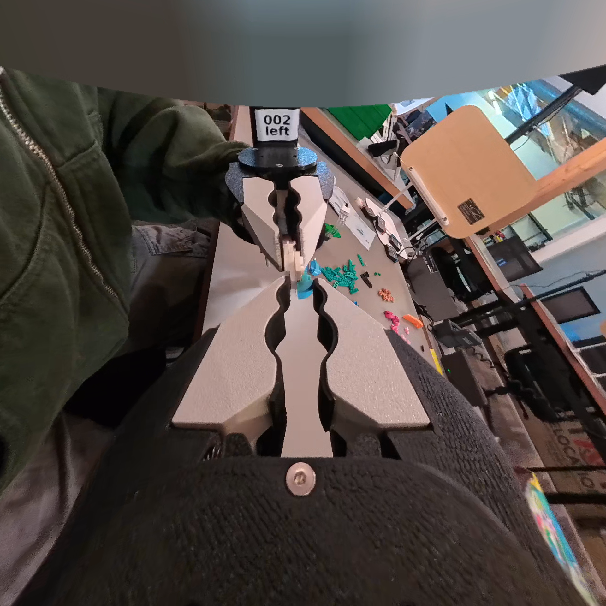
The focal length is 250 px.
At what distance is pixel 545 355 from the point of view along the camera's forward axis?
1.469m

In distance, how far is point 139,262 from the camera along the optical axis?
0.359 m

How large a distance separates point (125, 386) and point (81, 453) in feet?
0.471

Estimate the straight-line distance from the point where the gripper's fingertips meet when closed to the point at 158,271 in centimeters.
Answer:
31.0

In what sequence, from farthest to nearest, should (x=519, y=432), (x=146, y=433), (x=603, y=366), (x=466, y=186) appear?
(x=519, y=432) > (x=603, y=366) > (x=466, y=186) > (x=146, y=433)

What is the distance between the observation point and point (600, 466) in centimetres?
170.8

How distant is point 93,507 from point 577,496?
227.0cm

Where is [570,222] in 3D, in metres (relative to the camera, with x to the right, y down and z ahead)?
(4.622, -1.392, 4.388)

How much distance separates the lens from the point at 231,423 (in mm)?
65

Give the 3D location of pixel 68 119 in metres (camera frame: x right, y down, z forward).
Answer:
(-0.155, -0.121, 0.168)

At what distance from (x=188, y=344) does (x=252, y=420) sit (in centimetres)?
47.5

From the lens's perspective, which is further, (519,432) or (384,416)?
(519,432)

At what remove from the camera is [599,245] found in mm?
3000

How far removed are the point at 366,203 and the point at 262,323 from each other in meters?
0.882

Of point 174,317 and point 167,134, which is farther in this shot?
point 174,317

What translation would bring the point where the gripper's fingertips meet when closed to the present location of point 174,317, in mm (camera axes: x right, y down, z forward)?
(-207, 36, 256)

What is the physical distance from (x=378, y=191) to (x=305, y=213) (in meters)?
0.973

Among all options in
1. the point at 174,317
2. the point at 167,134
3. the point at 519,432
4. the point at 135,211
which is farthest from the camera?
the point at 519,432

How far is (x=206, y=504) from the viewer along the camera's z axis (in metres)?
0.047

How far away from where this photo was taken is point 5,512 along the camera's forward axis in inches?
7.57

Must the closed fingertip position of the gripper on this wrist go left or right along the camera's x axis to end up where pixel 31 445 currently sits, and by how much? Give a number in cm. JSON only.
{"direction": "left", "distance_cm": 15.9}

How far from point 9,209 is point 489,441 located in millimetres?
218

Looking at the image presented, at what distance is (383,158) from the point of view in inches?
40.69

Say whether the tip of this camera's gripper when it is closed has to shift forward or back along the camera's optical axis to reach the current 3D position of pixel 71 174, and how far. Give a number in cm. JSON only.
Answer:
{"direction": "forward", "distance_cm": 2.3}

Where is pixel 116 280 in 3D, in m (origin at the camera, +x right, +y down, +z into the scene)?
(-0.193, -0.023, 0.264)

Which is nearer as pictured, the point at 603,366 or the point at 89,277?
the point at 89,277

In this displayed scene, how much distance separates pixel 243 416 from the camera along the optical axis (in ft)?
0.218
